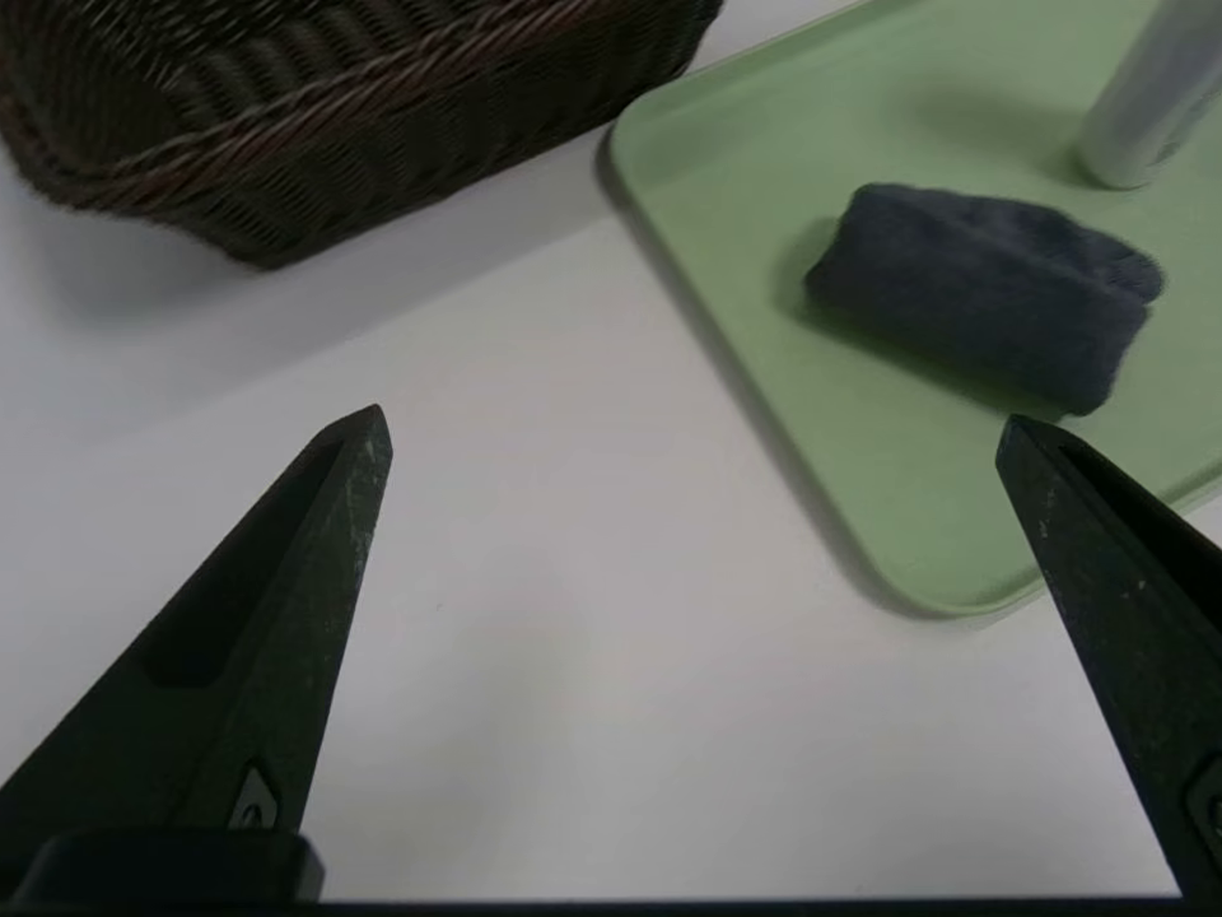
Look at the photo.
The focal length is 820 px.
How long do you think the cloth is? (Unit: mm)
110 mm.

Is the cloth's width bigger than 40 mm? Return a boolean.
True

